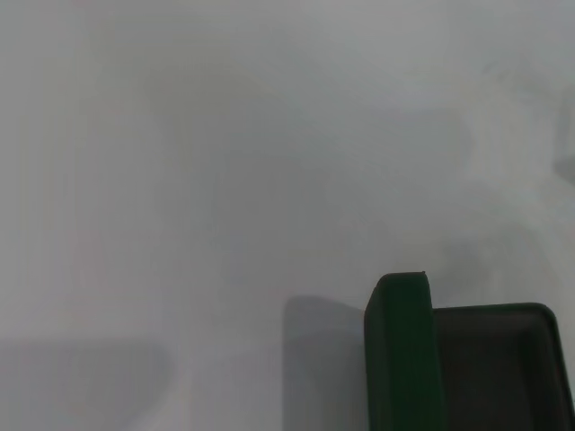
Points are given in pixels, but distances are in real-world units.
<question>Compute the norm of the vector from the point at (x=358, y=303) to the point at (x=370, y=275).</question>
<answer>Approximately 0.7 inches.</answer>
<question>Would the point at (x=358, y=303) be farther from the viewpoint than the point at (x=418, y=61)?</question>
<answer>no</answer>
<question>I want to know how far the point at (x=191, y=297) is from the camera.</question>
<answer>It's about 11.0 inches away.</answer>
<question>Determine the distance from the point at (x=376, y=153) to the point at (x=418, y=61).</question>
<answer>Approximately 3.0 inches.</answer>
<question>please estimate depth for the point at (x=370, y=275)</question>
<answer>It's about 11.5 inches away.</answer>
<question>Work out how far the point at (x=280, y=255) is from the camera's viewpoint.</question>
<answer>It's roughly 11.5 inches from the lens.</answer>
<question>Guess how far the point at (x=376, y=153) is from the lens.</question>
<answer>Close to 12.7 inches.</answer>
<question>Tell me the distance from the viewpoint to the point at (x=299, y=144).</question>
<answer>Close to 12.6 inches.</answer>
